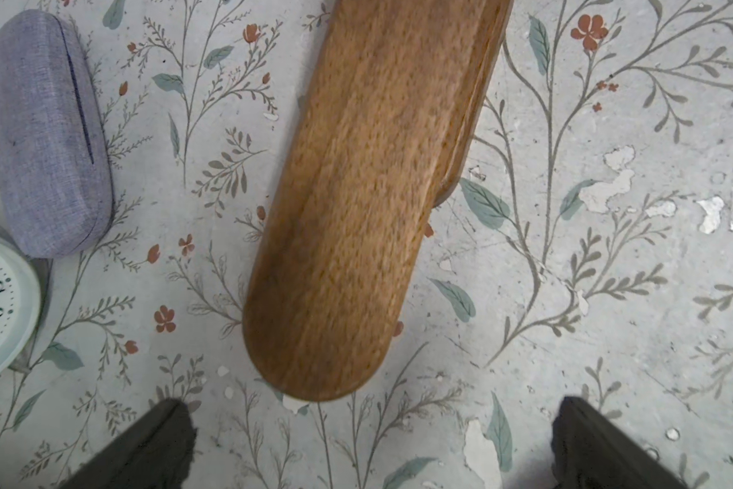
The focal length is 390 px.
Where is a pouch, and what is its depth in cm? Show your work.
Location: (43, 107)
Endpoints: (20, 13), (70, 253)
Size in pixels = √((70 − 20)² + (253 − 13)²) = 245 px
Real size ≈ 15.1 cm
Distance = focal length × real size / size in pixels = 390 × 15.1 / 245 = 24.0 cm
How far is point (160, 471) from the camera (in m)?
0.07
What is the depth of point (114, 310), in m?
0.24
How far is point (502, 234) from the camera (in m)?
0.18
